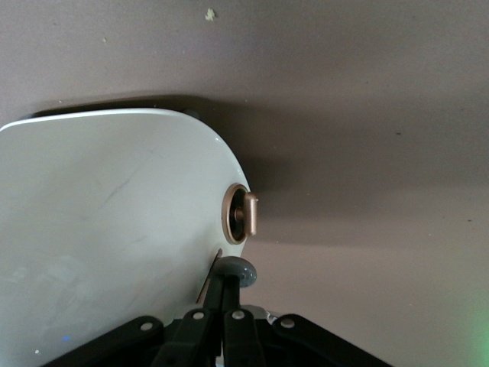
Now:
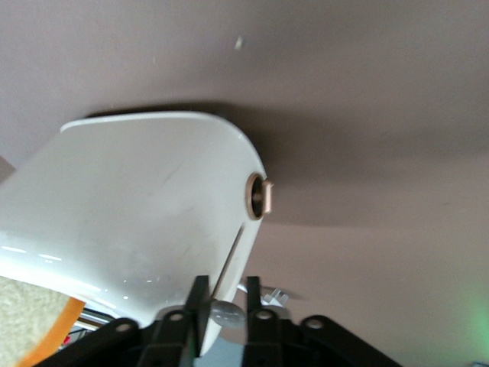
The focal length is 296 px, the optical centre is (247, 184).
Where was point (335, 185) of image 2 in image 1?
[333, 198]
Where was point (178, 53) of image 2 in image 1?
[134, 32]
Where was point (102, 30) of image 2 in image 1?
[35, 2]
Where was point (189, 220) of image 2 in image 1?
[138, 252]
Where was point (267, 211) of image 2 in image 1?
[251, 232]
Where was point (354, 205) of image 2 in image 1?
[357, 222]
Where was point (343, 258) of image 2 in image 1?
[342, 281]
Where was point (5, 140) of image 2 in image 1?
out of view
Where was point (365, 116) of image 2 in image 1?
[373, 111]
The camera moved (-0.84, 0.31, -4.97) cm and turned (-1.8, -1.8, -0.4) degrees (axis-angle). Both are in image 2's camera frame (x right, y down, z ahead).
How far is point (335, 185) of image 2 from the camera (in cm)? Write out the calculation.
Same point in image 1: (333, 198)
Lens distortion: small
Corrected for the turn = (333, 198) rotated by (1.8, 1.8, 0.4) degrees = (343, 189)
Parallax in x = 343 - 335 = 8 px, too small to triangulate
Depth by eye ≈ 26.7 cm
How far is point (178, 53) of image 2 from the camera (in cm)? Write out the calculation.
Same point in image 1: (134, 32)
Lens distortion: small
Corrected for the turn = (134, 32) rotated by (1.8, 1.8, 0.4) degrees = (144, 21)
Parallax in x = 144 - 178 = -34 px
Pixels from centre = 144 - 247 = -103 px
Depth = (focal length · move right - pixels from centre · move ahead) / parallax = (296 · (-0.84) - (-103) · (-4.97)) / (-34) = (-248.64 - 511.91) / (-34) = -760.55 / (-34) = 22.4 cm
